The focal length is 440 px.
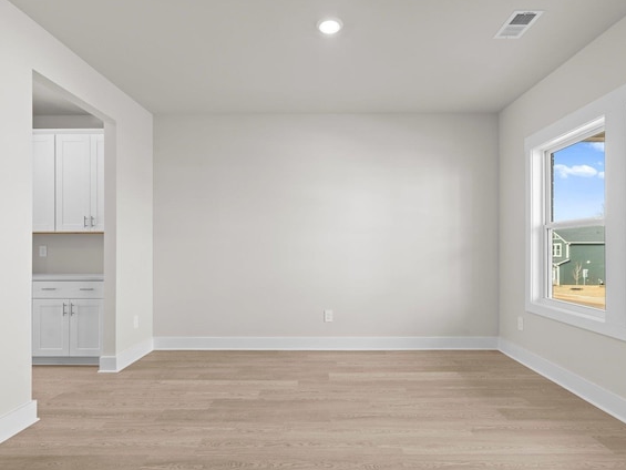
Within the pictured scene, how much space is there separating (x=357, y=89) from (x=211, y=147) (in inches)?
72.9

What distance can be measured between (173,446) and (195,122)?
3.62m

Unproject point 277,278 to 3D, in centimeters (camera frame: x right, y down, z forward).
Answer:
(-40, 50, 504)

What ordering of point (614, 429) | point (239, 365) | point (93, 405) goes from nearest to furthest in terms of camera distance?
point (614, 429) → point (93, 405) → point (239, 365)

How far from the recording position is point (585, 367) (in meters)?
3.32

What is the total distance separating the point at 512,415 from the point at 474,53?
2.68 meters

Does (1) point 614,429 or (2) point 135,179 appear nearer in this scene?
(1) point 614,429

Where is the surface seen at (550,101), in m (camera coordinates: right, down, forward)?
(2.07, -1.17, 3.86)

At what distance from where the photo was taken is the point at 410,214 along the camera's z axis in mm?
5037

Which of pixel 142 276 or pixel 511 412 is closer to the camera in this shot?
pixel 511 412

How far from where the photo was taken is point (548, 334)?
388 cm

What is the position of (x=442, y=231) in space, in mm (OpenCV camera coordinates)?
(1479, -43, 5028)

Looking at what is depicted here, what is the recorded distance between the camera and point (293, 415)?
3.03 m

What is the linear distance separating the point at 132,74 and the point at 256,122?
149 cm

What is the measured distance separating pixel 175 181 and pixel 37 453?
3.21 m

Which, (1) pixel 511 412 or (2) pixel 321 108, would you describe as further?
(2) pixel 321 108

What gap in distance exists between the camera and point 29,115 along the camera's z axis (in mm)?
2949

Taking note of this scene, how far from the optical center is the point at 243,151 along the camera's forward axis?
16.7 ft

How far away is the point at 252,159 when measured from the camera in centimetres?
508

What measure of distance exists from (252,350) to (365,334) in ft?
4.23

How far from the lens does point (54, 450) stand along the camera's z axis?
2513mm

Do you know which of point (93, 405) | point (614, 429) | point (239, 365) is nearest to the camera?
point (614, 429)

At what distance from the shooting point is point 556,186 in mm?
4056
